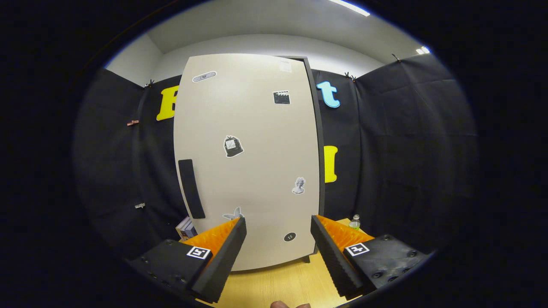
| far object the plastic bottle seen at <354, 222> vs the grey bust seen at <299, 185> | The plastic bottle |
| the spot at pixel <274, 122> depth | 0.31 metres |
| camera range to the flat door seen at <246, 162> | 0.29 metres |
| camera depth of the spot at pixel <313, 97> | 0.35 metres |
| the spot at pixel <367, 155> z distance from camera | 0.95 metres |
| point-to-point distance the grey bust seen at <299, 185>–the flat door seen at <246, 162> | 0.15 metres |
